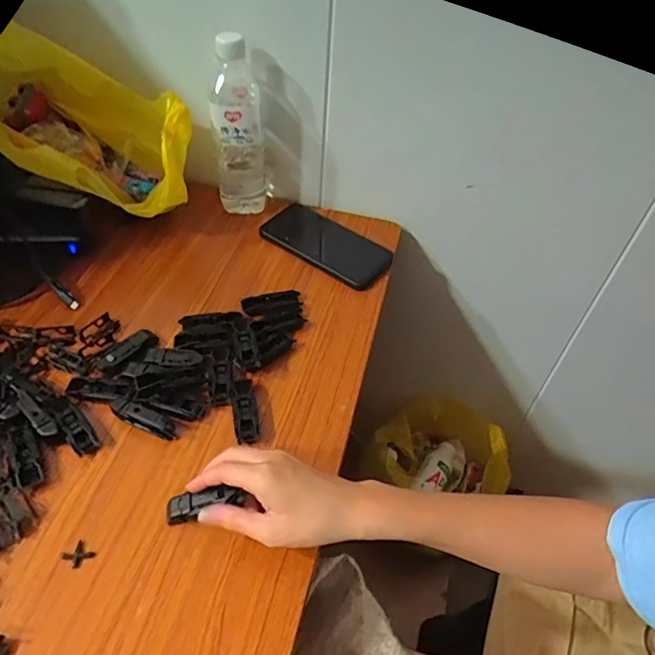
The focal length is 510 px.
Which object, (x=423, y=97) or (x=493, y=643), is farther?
(x=493, y=643)

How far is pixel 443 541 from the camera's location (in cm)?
37.5

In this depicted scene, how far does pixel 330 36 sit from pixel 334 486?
1.697 feet

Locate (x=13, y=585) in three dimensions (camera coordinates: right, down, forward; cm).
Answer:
(-23.4, 19.2, 38.3)

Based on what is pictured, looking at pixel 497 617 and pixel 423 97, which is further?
pixel 497 617

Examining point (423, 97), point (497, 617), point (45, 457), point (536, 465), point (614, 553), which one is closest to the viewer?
point (614, 553)

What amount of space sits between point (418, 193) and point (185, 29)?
0.390 metres

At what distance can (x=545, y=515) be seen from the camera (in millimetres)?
374

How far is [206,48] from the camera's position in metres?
0.590

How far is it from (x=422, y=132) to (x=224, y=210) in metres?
0.290

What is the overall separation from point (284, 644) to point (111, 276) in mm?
445

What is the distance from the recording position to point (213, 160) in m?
0.676

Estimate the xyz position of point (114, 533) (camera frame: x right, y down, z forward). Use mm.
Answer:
(-172, 166, 415)

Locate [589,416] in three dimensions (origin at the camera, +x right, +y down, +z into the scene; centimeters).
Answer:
(43.6, 14.8, 85.6)

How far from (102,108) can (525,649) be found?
85.4 cm

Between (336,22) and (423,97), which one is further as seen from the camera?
(336,22)

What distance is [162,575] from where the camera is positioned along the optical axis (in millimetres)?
393

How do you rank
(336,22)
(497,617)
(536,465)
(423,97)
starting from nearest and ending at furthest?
(423,97), (336,22), (497,617), (536,465)

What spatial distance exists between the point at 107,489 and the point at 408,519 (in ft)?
0.841

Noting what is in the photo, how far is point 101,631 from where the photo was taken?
0.366 m

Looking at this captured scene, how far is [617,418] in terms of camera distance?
854 millimetres

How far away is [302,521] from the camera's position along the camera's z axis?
1.191 feet

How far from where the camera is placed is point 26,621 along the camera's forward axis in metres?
0.367
